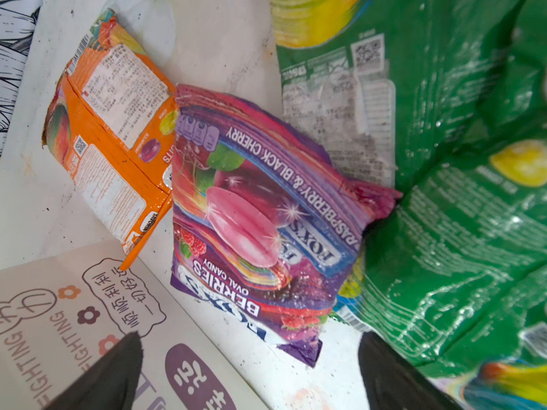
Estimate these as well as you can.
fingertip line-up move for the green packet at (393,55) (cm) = 5.4 right, then 9.5 up
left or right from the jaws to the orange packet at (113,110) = left
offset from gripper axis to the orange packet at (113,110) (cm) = 9.6 left, then 7.0 up
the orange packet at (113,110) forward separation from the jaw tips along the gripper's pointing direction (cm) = 12.2
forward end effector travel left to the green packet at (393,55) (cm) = 4.1
